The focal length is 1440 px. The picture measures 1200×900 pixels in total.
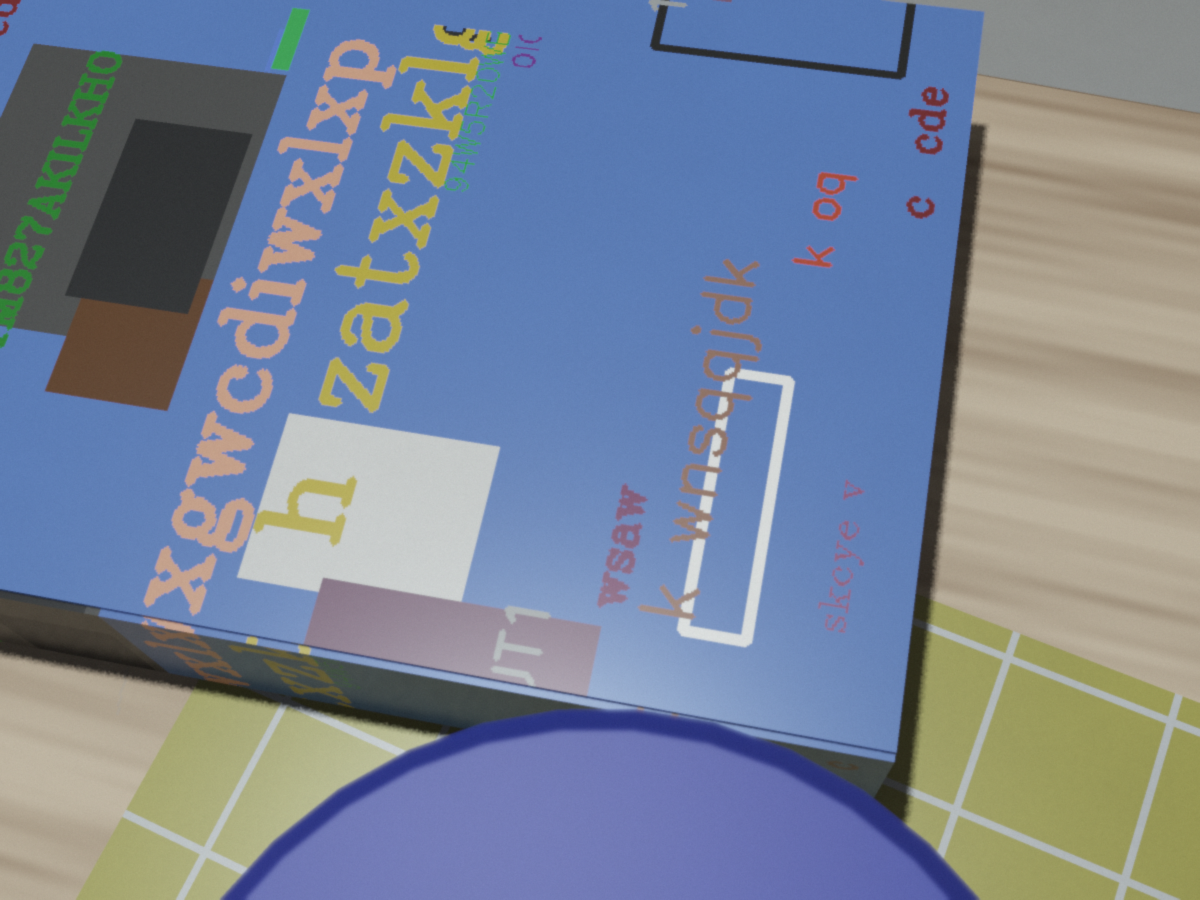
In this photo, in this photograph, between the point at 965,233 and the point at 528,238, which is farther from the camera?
the point at 965,233

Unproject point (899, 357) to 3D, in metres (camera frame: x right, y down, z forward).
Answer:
(0.042, -0.013, 0.201)

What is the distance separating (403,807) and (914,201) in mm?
142

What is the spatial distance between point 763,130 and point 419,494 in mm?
77

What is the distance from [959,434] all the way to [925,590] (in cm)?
2.7

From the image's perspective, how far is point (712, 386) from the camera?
7.90 inches

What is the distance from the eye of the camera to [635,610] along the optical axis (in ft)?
0.62

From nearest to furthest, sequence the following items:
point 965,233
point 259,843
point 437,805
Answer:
point 437,805
point 259,843
point 965,233

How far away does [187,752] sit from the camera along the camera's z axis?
0.702 ft

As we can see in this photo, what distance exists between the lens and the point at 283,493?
198mm

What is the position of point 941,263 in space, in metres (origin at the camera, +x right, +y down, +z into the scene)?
(0.049, -0.027, 0.206)

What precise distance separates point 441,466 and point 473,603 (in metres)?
0.02

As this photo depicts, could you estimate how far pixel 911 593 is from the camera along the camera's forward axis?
186mm

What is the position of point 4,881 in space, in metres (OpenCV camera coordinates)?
(-0.086, 0.062, 0.208)

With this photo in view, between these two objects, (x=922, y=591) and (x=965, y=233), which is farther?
(x=965, y=233)

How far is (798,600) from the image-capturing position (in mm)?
187

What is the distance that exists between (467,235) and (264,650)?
0.07 metres

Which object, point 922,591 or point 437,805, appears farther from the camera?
point 922,591

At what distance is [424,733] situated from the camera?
0.21 meters

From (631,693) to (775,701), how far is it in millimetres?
18

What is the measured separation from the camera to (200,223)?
0.22 m

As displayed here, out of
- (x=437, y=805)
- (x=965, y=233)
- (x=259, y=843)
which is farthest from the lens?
(x=965, y=233)

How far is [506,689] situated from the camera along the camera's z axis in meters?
0.19
